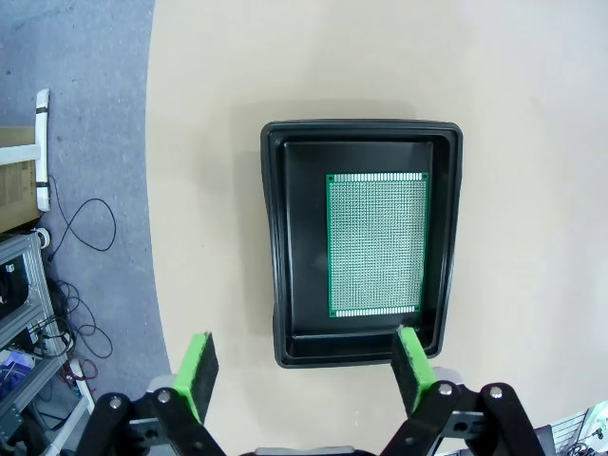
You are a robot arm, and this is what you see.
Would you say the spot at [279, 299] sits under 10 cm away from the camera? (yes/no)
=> no
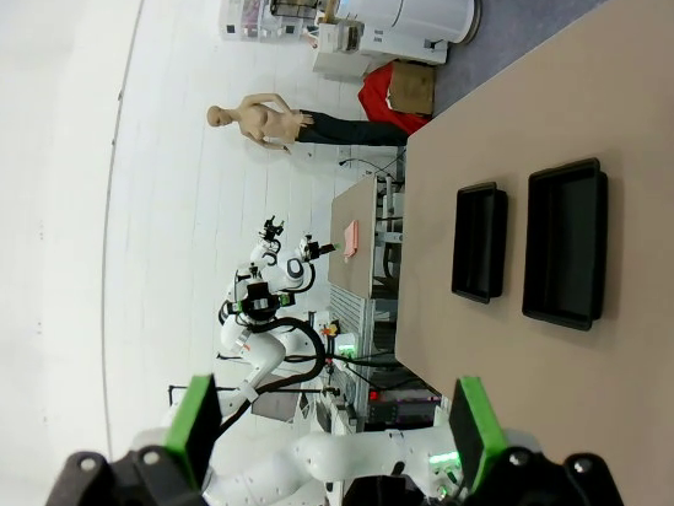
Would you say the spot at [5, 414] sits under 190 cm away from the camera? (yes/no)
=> no
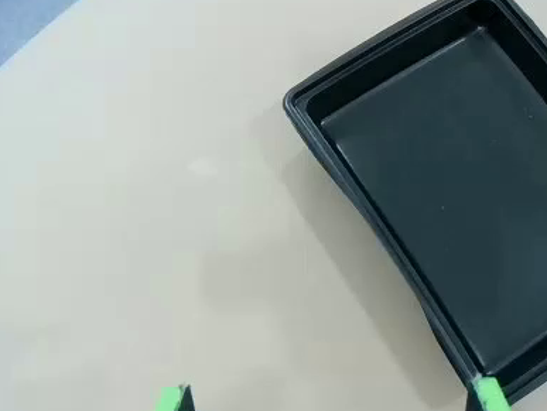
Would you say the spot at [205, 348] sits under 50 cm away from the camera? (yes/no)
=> yes
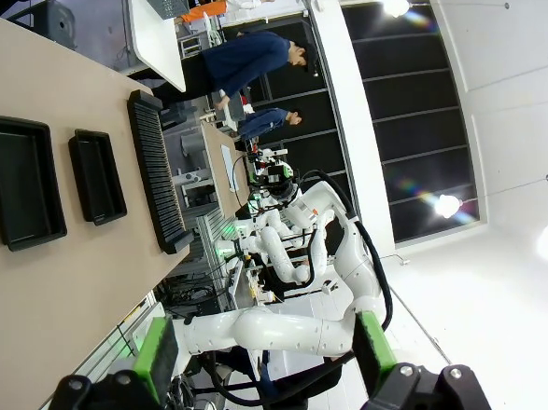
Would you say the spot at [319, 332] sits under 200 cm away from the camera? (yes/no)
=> yes
